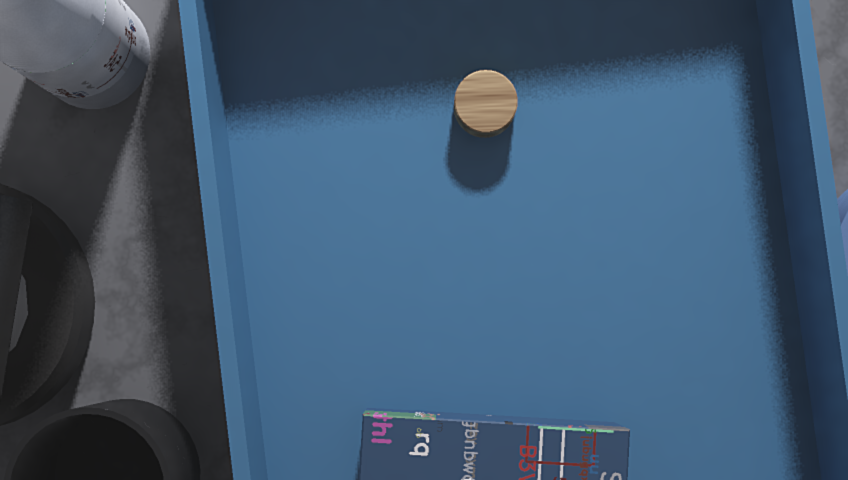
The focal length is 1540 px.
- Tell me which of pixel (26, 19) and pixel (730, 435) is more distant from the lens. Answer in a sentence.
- Pixel (730, 435), it's more distant.
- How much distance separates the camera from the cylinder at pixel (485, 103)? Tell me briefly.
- Close to 0.788 m.
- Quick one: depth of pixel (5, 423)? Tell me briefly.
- Somewhere near 0.779 m.
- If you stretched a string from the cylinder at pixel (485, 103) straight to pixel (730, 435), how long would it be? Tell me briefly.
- Roughly 0.213 m in a straight line.
